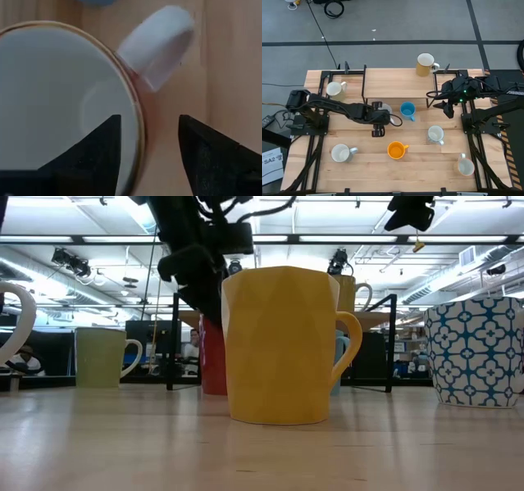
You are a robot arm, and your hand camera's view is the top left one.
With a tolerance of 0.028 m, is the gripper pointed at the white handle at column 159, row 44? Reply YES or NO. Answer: NO
